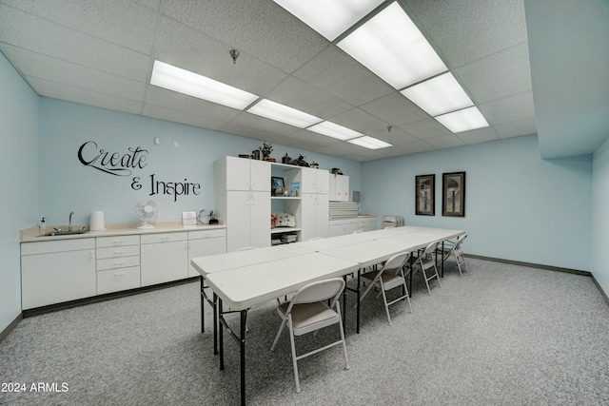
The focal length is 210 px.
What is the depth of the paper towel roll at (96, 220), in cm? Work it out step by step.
Endpoints: (97, 210), (97, 231)
True size ≈ 29.2 cm
Size in the image = 231 - 210 = 21 px
Distance = focal length * true size / size in the image = 210 * 29.2 / 21 = 292.0 cm
